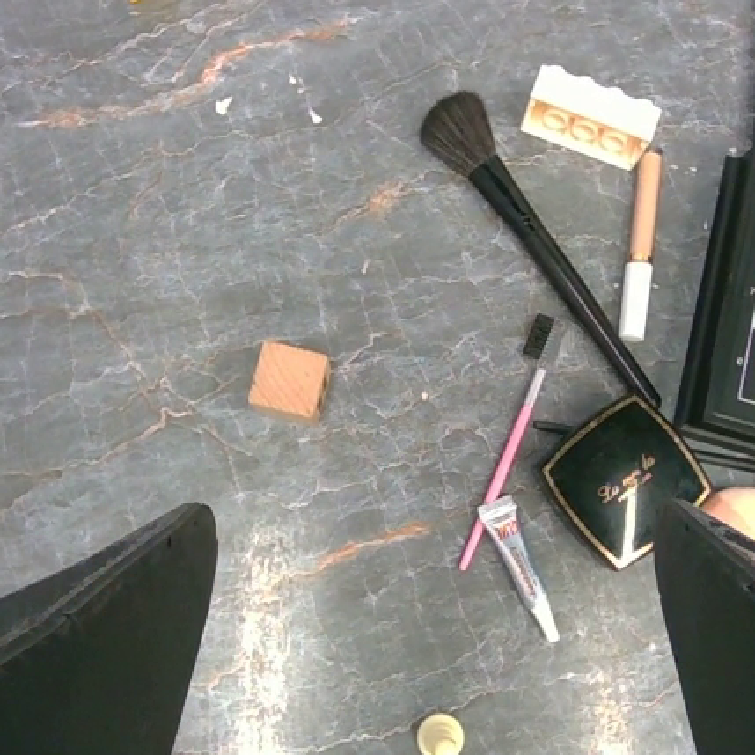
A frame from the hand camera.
Width across the orange block @ (x=289, y=379), please. Round it.

about 3 cm

Give an estimate of the distance between the white brick @ (x=588, y=117) and the small white tube @ (x=521, y=564). Round it.

about 22 cm

Say how far the cream cap @ (x=440, y=736) is from the black square compact @ (x=625, y=507). Round it.

about 13 cm

